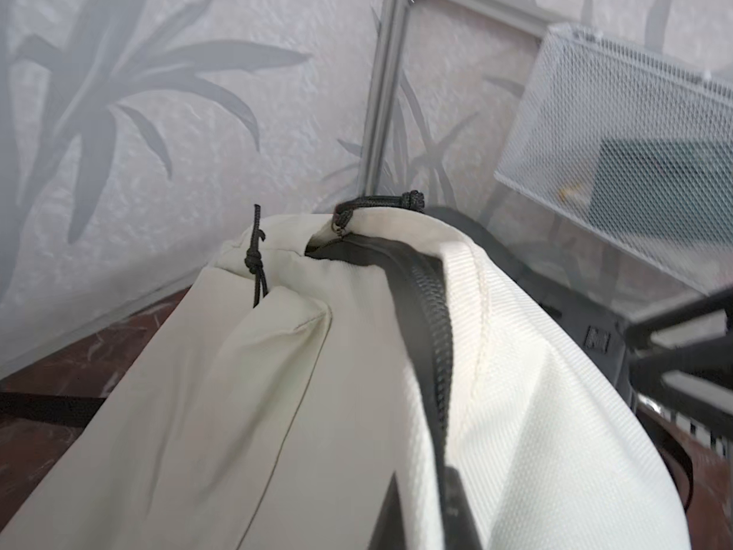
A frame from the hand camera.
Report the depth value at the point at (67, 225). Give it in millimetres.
approx. 461 millimetres

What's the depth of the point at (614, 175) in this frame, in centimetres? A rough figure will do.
approx. 45 centimetres

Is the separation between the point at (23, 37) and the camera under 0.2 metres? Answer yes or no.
no

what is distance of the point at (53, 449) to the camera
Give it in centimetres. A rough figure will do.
approx. 41 centimetres

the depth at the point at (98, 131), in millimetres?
approx. 437 millimetres

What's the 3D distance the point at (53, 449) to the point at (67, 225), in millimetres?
approx. 203 millimetres

